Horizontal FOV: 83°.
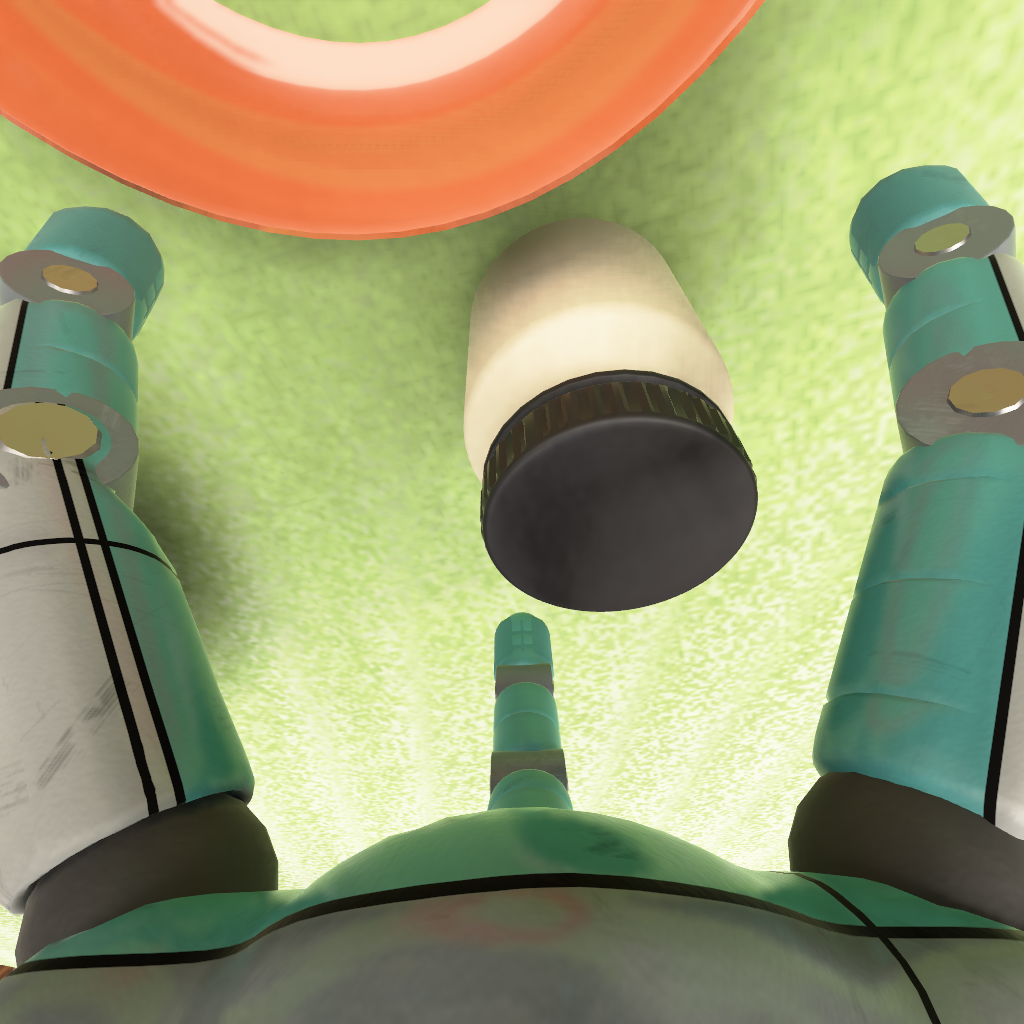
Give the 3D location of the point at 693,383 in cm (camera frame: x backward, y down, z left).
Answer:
(-10.2, -2.3, -3.2)

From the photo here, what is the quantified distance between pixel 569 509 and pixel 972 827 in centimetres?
6.3

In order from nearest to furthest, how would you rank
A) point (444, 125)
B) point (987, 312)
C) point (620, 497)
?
1. point (987, 312)
2. point (620, 497)
3. point (444, 125)

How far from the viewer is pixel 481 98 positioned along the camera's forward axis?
11.5 cm

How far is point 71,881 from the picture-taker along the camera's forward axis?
0.145ft

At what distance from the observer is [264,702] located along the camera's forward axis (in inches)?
11.30

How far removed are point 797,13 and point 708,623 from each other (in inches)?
7.96

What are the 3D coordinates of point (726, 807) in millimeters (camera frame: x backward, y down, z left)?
(-397, 203, -147)

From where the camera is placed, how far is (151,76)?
0.357 feet

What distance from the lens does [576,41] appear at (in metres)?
0.109

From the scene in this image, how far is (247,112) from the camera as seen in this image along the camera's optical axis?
0.115 m

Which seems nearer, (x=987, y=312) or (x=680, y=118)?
(x=987, y=312)

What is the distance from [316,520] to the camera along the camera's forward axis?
0.203m

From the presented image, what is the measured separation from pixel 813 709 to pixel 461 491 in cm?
23.5

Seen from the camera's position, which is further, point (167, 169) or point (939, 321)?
point (167, 169)

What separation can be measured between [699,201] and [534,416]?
8.2 cm

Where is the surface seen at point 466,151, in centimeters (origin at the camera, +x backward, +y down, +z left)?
(-11.2, -7.0, 0.9)

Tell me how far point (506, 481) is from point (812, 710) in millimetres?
289

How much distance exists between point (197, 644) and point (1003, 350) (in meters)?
0.096

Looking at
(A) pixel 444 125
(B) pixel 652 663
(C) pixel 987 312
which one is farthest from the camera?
(B) pixel 652 663

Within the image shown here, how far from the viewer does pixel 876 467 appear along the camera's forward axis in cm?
19.2

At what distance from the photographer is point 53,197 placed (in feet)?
0.432

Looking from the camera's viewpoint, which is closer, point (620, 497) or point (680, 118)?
point (620, 497)
